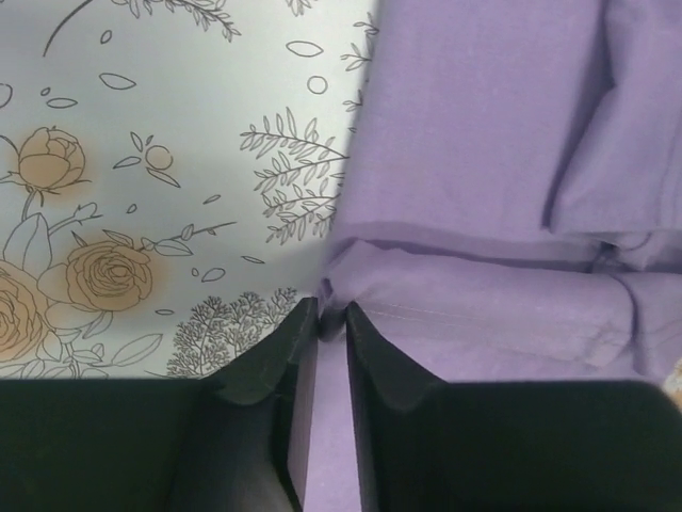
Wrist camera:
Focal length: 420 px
Prompt: Which is further off, pixel [476, 132] or pixel [451, 454]?
Response: pixel [476, 132]

Prompt: In terms of distance from the camera, does pixel [606, 20] exceed pixel [124, 186]? (yes/no)
Response: yes

Prompt: 400 millimeters: is pixel [589, 226] farther than that from the camera? (yes/no)
Response: no

Prompt: Looking at this photo, would you say pixel [503, 83] is nearer to the camera than pixel [35, 393]? (yes/no)
Response: no

